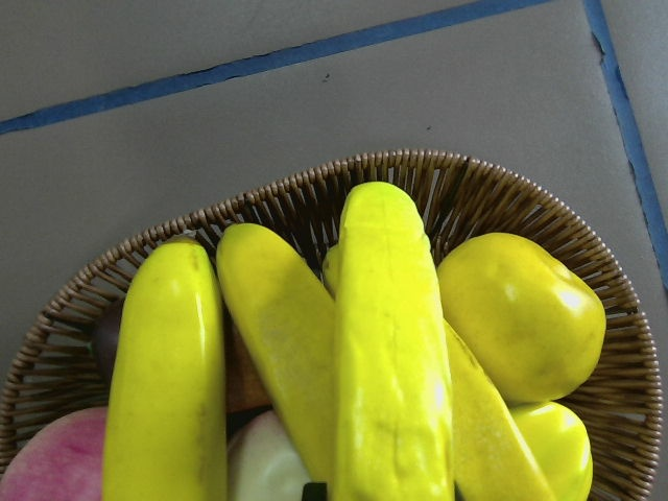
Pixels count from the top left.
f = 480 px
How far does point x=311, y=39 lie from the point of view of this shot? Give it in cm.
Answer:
It's 27.8 centimeters away.
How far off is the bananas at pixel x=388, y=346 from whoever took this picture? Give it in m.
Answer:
Close to 0.125 meters.
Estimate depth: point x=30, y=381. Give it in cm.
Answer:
The camera is 22.8 centimeters from point x=30, y=381.
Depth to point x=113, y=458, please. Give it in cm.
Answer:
16.3 centimeters.
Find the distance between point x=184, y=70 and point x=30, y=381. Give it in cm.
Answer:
Looks like 18.2 centimeters.
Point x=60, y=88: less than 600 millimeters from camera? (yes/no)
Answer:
yes
